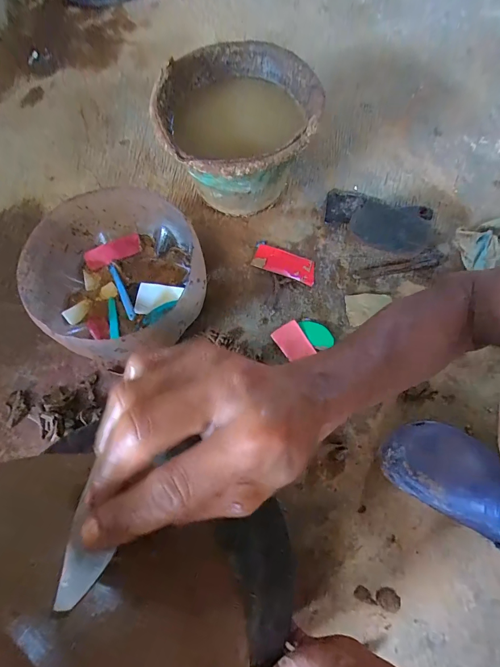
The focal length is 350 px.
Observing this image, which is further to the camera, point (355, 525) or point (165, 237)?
point (165, 237)

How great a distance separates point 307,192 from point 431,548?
60.2cm

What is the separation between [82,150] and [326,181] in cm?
49.4

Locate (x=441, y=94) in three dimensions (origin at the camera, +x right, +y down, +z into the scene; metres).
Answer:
(0.379, -0.475, 0.686)

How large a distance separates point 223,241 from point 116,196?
18.3 cm

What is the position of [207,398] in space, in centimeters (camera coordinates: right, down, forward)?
(-2.0, 3.0, 16.1)

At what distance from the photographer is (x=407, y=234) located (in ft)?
1.96

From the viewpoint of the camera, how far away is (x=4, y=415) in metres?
0.52

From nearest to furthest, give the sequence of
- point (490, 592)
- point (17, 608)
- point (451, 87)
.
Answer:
point (17, 608) → point (490, 592) → point (451, 87)

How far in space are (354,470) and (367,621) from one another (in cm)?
17.7

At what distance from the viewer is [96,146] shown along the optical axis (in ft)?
2.31

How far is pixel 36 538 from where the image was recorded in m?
0.16

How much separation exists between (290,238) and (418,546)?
1.658 feet

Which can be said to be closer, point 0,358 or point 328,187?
point 0,358

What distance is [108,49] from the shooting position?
83.5 cm

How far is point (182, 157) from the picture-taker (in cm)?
47.9

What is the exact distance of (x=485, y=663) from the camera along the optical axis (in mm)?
422

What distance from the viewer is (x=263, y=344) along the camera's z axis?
1.819 ft

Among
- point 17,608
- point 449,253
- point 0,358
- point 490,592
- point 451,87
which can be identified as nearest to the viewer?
point 17,608

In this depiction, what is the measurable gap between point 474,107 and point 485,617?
0.93m

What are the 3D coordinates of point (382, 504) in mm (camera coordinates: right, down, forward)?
(185, 238, 481)

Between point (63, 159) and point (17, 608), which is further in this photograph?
point (63, 159)

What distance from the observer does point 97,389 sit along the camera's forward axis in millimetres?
532
